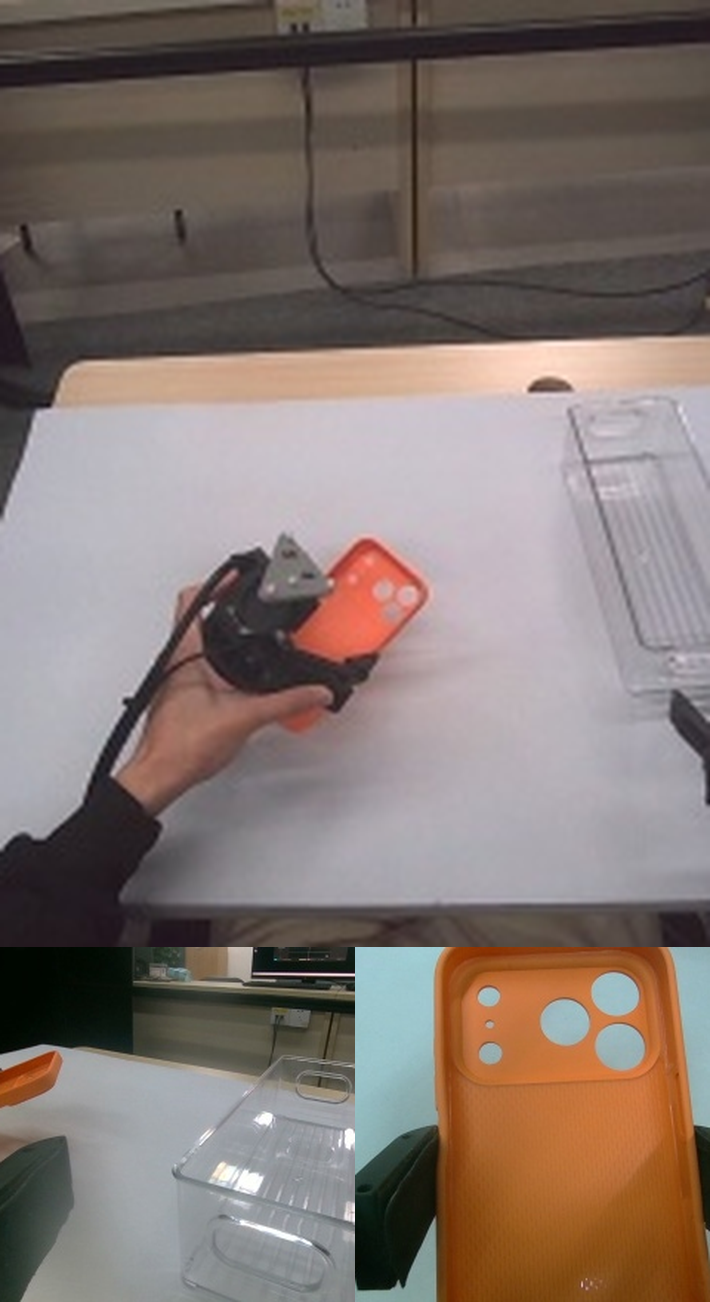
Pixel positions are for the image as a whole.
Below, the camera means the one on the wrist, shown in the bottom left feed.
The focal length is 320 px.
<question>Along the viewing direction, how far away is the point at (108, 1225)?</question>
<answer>It's about 0.223 m away.</answer>
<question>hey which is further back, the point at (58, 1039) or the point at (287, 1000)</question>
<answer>The point at (58, 1039) is deeper.</answer>
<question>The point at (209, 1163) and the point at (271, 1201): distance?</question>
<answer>It comes to 0.070 m.</answer>
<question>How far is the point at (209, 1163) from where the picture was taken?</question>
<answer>Maybe 0.197 m.</answer>
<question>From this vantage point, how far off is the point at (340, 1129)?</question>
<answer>Depth: 0.339 m.</answer>
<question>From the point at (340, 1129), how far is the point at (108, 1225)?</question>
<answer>I'd say 0.261 m.</answer>
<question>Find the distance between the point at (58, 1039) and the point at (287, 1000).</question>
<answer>roughly 1.086 m</answer>
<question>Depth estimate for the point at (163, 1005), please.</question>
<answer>1.707 m from the camera.</answer>
